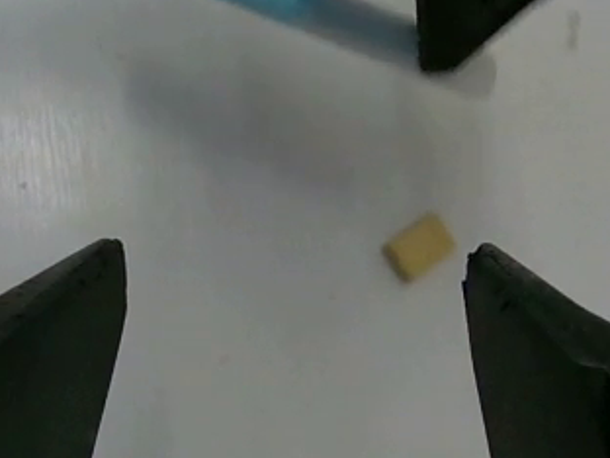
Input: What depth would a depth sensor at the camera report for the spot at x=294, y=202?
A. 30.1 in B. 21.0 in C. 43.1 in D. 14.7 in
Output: D
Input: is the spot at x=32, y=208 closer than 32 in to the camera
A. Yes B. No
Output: A
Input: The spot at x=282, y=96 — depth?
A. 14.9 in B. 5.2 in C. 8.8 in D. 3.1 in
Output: A
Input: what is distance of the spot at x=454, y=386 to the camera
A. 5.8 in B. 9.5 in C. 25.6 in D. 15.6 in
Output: D
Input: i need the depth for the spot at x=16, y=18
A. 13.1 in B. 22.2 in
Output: A
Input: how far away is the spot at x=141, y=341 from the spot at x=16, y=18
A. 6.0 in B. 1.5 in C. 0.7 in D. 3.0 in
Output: A
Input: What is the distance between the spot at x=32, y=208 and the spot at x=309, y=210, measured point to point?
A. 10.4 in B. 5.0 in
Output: B
